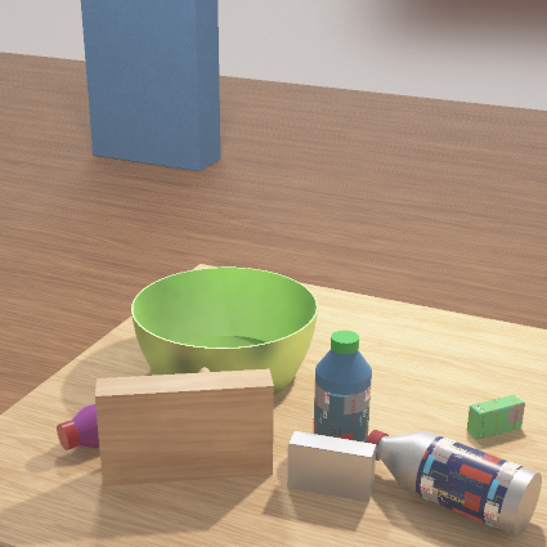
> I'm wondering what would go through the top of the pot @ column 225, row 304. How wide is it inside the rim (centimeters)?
22.4cm
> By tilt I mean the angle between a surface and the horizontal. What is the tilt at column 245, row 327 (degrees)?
64°
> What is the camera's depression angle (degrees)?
24°
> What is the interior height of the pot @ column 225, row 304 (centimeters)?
8.9cm
